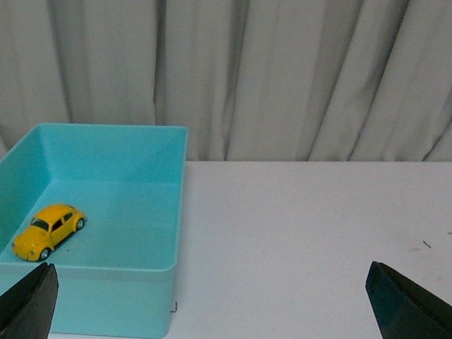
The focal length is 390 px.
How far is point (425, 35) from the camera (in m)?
0.549
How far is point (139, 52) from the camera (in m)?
0.569
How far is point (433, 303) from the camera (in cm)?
8.1
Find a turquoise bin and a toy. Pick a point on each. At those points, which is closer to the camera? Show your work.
Turquoise bin: pixel (120, 173), depth ≈ 61.9 cm
Toy: pixel (56, 222), depth ≈ 47.5 cm
Compare the depths: 47.5 < 61.9
Closer: toy
